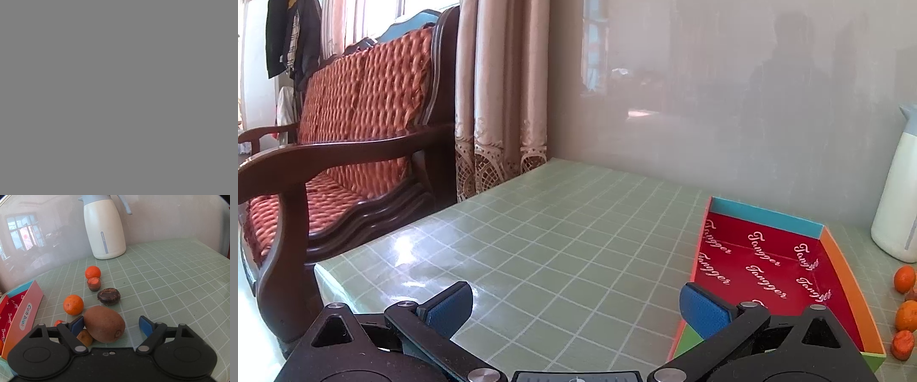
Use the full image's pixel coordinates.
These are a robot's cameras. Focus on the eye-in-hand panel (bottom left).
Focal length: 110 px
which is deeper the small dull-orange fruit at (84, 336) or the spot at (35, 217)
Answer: the spot at (35, 217)
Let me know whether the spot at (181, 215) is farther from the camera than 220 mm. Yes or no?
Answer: yes
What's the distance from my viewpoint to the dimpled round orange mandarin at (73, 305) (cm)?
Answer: 17.5 cm
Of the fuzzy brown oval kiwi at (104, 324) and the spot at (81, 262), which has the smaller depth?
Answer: the fuzzy brown oval kiwi at (104, 324)
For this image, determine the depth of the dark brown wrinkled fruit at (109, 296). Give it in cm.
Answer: 17.8 cm
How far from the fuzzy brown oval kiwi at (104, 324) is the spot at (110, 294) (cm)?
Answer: 7.0 cm
